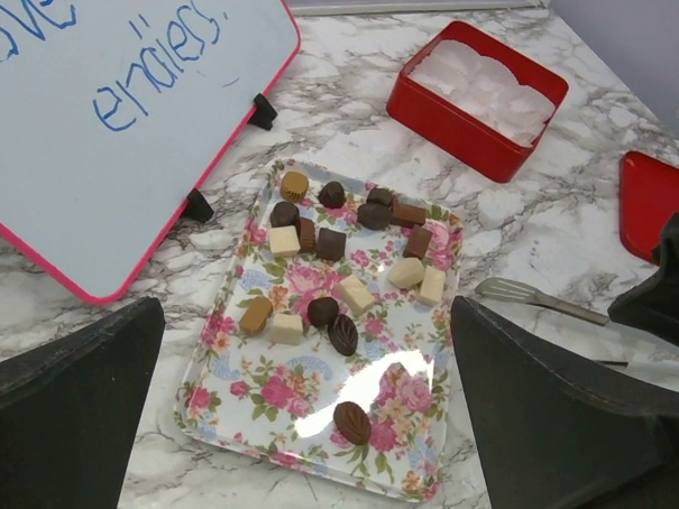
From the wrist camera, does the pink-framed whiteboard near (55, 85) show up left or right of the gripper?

Left.

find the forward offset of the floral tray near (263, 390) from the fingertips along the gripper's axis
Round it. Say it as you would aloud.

Eight centimetres.

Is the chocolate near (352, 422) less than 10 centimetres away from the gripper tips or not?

No.

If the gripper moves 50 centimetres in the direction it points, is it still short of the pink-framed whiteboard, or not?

No.

